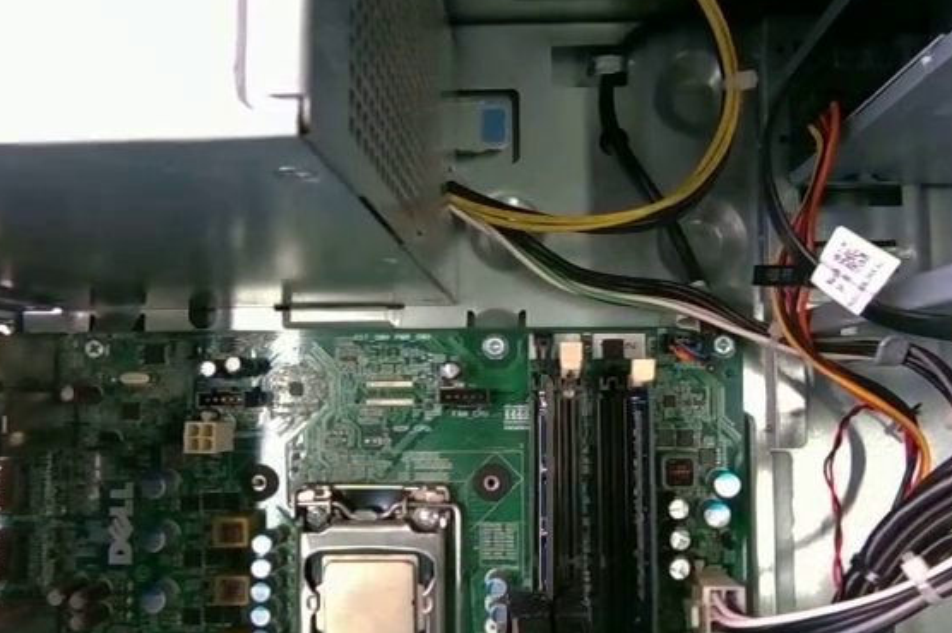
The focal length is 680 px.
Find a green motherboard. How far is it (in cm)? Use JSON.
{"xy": [194, 466], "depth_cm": 22.0}
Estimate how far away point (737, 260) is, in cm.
22.6
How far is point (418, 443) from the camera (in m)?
0.217
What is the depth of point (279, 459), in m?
0.218
